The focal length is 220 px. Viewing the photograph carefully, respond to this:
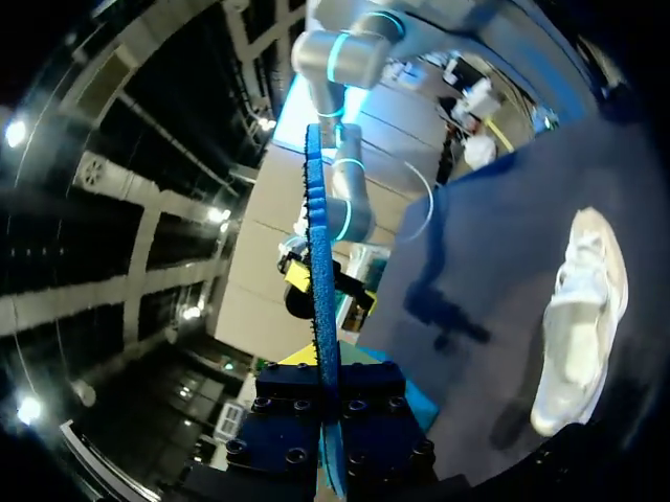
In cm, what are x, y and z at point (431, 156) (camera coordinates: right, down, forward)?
(117.7, -119.4, 226.2)

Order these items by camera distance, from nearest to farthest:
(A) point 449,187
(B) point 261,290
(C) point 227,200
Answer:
(A) point 449,187
(B) point 261,290
(C) point 227,200

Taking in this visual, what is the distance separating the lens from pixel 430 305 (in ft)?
1.84

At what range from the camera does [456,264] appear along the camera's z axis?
0.51 m

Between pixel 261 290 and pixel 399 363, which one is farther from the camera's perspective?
pixel 261 290

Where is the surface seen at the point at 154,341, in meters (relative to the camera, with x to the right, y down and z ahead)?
(-5.577, 2.660, 4.845)

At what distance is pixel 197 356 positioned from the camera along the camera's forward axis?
6.09 m

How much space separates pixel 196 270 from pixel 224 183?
2833 mm

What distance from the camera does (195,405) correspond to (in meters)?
5.01

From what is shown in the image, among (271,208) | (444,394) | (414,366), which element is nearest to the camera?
(444,394)

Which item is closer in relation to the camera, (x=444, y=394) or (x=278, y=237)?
(x=444, y=394)

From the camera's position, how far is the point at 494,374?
0.872 feet

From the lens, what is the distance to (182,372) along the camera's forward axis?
5.77 meters

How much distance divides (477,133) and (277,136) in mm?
2093

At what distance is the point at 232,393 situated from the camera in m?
6.09

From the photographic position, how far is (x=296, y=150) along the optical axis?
6.618 feet

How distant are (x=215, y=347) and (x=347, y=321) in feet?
22.03

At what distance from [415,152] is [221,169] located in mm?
5565

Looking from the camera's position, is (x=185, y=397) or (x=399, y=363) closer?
(x=399, y=363)

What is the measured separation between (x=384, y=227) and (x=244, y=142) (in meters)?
6.03

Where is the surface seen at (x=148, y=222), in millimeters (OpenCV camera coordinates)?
(-4140, -765, 3631)

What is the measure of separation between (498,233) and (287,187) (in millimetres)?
2038

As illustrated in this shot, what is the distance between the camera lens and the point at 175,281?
5234mm
